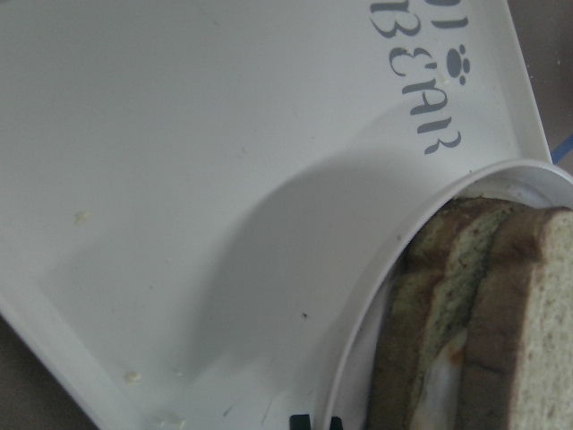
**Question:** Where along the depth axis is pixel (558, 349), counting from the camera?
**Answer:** 15.6 cm

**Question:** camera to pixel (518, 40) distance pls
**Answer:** 25.1 cm

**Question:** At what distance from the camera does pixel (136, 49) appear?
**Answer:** 14.0 cm

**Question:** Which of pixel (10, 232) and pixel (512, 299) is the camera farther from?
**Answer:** pixel (512, 299)

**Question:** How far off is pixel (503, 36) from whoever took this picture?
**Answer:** 23.8 cm

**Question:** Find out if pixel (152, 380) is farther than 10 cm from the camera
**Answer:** yep

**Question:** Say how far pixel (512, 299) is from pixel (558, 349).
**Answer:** 3.5 cm

